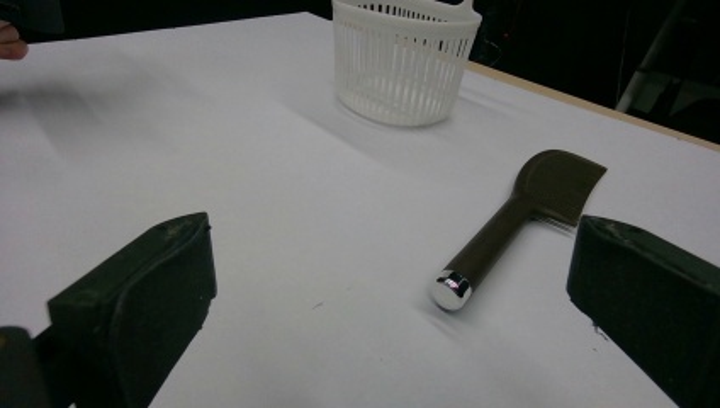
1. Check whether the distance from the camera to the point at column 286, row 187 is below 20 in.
Yes.
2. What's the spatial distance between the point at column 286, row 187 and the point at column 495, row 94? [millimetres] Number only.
286
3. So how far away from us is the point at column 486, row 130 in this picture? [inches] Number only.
13.9
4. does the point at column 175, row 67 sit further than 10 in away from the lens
Yes.
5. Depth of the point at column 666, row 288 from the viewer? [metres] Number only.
0.067
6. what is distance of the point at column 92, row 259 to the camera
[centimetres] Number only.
20.4
